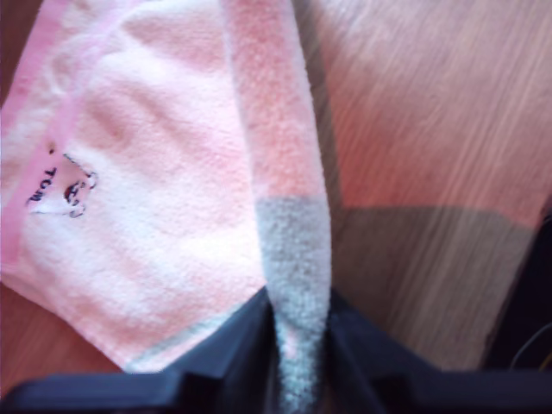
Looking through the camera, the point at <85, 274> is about 167 millimetres away.
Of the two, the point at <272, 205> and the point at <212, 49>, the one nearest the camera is the point at <272, 205>.
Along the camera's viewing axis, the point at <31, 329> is 185 millimetres out.
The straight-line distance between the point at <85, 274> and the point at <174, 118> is 78 millimetres.
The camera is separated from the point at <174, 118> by 178 millimetres.
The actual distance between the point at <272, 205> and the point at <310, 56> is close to 96 millimetres.
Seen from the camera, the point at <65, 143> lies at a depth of 200 millimetres.
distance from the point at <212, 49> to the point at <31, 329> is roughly 157 millimetres
